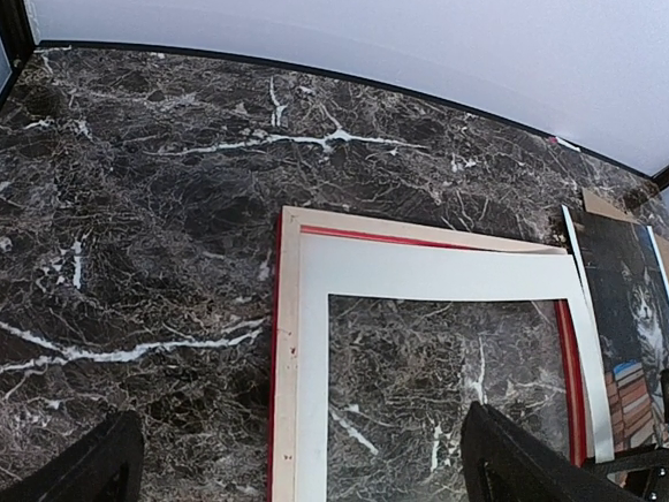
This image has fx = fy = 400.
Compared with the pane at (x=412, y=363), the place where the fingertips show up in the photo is lower.
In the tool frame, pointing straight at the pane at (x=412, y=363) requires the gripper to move down.
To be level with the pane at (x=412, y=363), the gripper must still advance 17.0 centimetres.
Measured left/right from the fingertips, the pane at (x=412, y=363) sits 9.4 centimetres right.
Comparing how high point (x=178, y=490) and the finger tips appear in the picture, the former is lower.
